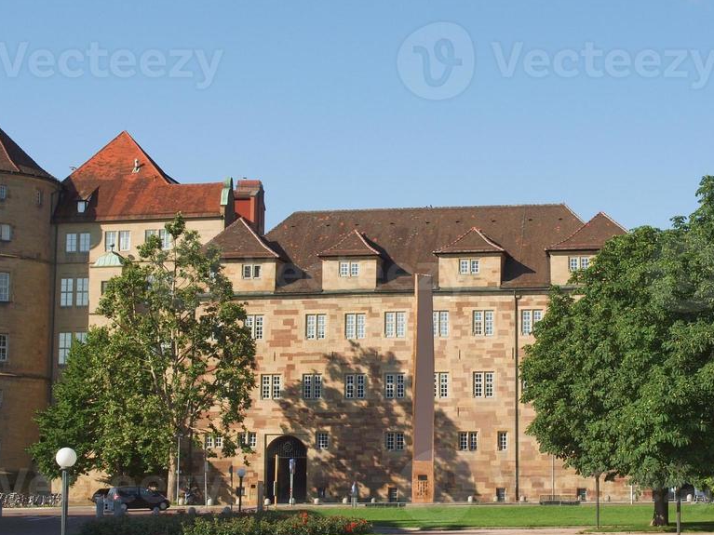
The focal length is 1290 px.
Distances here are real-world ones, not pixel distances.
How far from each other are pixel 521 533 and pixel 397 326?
3551 cm

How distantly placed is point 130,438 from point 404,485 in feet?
63.9

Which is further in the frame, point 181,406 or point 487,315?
point 487,315

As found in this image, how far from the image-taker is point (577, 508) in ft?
221

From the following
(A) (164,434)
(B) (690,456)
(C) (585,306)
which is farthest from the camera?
(A) (164,434)

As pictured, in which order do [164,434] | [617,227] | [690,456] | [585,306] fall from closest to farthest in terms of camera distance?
1. [690,456]
2. [585,306]
3. [164,434]
4. [617,227]

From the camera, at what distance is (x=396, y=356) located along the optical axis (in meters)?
79.5

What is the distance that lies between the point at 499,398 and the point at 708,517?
2278 cm

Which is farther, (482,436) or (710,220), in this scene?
(482,436)

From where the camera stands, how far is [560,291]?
61.5m

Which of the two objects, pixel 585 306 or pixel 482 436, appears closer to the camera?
pixel 585 306

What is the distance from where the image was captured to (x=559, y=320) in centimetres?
5830

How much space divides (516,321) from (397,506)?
47.7ft

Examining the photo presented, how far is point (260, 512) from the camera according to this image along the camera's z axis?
147ft

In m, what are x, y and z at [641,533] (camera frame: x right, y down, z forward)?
(9.94, 9.30, 44.36)

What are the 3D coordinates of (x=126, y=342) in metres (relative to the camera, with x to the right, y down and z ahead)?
(-11.90, 3.91, 67.19)

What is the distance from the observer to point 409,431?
78754 mm

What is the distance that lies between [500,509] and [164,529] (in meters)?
31.5

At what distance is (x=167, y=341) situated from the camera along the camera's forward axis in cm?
6966

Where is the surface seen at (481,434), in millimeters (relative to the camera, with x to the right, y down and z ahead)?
(7586, 10199, 77957)

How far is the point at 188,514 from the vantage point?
143 feet

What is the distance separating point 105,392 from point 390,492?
19575mm

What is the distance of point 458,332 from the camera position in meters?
78.9
